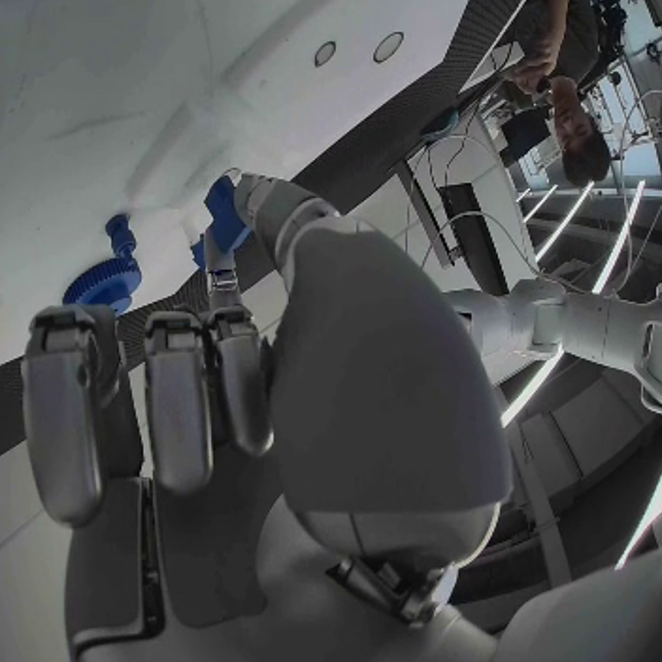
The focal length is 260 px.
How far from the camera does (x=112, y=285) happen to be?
0.128 m

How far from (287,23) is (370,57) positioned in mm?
68

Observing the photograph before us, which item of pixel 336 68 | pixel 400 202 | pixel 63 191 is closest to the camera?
pixel 63 191

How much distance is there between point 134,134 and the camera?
2.62 inches

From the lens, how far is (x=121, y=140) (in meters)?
0.063

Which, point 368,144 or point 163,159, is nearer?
point 163,159

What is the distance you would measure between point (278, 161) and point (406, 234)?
132.1 centimetres

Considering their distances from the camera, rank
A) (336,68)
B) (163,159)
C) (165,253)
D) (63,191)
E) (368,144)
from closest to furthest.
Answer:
(63,191) → (163,159) → (336,68) → (165,253) → (368,144)

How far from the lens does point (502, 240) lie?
1189mm

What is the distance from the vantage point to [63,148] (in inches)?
1.70

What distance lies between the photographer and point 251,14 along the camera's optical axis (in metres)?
0.057

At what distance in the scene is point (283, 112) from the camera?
0.386ft

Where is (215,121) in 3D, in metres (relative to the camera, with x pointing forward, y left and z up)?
(0.091, 0.050, 0.076)

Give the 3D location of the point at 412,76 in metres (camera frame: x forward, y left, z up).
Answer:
(0.174, -0.080, 0.171)

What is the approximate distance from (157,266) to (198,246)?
0.043 metres

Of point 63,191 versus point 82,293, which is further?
point 82,293

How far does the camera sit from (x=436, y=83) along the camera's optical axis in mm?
262

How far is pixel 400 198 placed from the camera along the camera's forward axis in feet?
4.308

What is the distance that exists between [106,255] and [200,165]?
0.262 feet

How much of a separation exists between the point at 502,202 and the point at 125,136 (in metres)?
1.520

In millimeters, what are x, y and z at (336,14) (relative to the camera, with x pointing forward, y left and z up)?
(70, -8, 100)

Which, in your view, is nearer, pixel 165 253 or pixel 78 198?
pixel 78 198

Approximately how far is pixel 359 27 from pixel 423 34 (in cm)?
7.2
